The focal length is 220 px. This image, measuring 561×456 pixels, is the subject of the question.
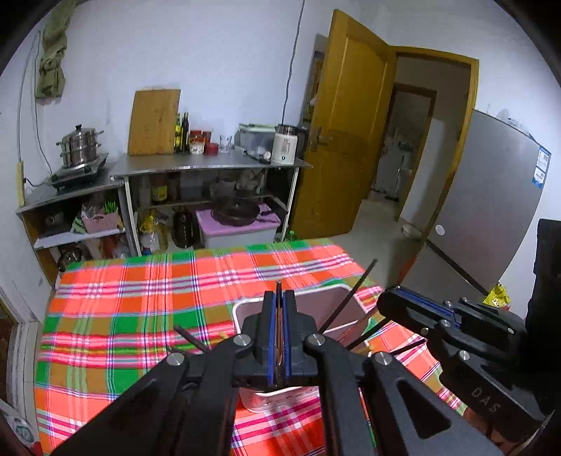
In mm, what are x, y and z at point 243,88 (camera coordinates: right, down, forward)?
(-235, -1076, 1233)

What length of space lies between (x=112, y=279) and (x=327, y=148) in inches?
58.98

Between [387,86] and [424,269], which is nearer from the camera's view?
[424,269]

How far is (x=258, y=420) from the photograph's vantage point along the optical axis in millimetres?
211

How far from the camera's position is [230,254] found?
496mm

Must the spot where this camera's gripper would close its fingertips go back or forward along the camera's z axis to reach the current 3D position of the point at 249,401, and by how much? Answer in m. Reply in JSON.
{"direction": "forward", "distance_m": 0.080}

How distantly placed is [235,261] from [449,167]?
2.77m

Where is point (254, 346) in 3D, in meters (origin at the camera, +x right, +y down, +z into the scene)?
(-0.009, 0.042, 0.078)

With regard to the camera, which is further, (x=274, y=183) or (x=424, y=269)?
(x=274, y=183)

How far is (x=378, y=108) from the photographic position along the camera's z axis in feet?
4.72

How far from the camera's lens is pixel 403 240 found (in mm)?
2317

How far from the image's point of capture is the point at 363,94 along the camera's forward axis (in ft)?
4.24

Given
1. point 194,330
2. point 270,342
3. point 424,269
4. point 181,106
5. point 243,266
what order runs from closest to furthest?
point 270,342, point 194,330, point 243,266, point 424,269, point 181,106

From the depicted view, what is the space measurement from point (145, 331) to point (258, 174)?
56.80 inches

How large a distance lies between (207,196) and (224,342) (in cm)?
149.0

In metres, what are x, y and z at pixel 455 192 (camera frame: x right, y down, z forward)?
(0.882, -0.239, 0.775)

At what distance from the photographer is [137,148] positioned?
1.08 metres

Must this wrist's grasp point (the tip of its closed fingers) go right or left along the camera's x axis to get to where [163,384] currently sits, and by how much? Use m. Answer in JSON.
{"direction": "left", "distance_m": 0.037}

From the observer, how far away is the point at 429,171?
216.3 centimetres

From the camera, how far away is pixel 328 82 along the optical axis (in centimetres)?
112.8

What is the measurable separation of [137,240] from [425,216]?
3081 mm

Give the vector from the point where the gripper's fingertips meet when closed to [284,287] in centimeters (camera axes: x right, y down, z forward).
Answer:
(1.6, 6.0, 30.5)

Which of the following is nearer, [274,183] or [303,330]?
[303,330]

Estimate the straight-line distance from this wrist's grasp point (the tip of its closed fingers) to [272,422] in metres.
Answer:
0.22

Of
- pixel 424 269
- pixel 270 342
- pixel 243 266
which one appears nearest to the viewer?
pixel 270 342

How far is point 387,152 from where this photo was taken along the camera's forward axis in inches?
122.55

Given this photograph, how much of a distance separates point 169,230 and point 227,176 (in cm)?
60.3
